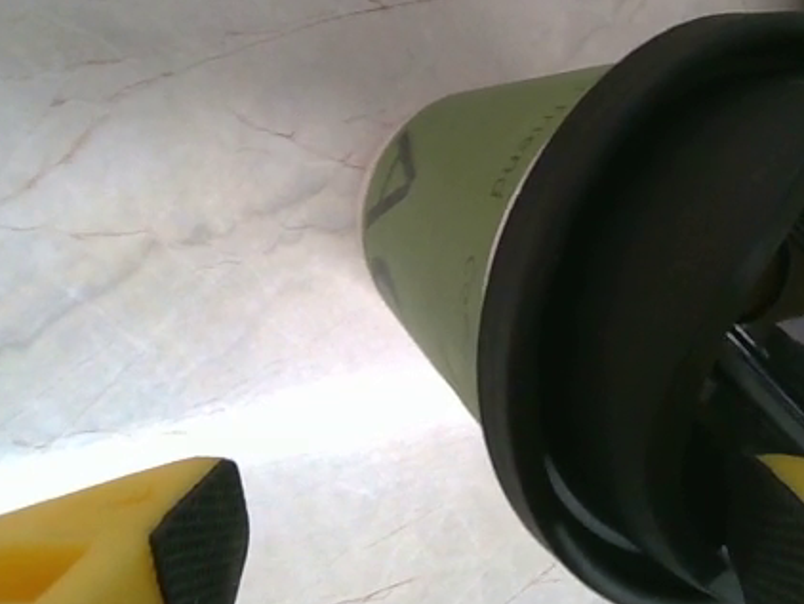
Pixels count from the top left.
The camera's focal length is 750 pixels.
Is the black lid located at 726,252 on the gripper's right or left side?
Right

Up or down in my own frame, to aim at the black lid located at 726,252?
Up

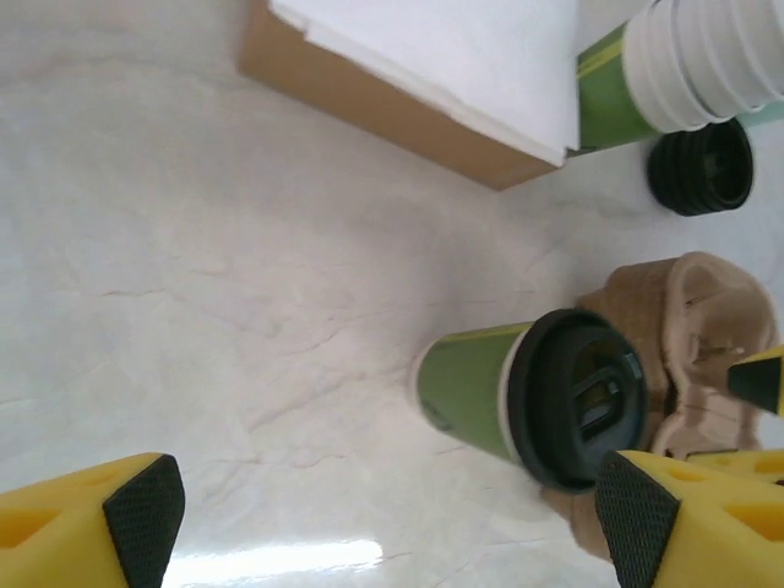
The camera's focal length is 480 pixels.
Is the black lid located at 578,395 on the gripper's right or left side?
Right

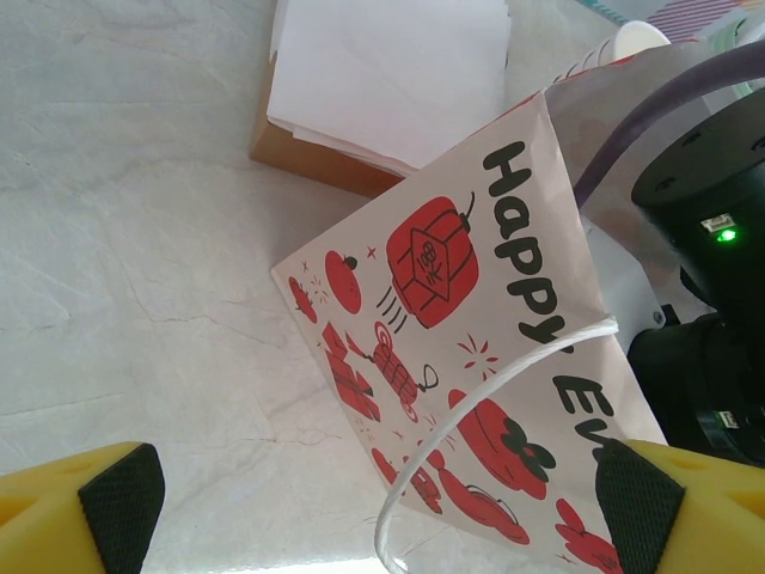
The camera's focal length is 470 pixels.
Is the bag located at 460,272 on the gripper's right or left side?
Right

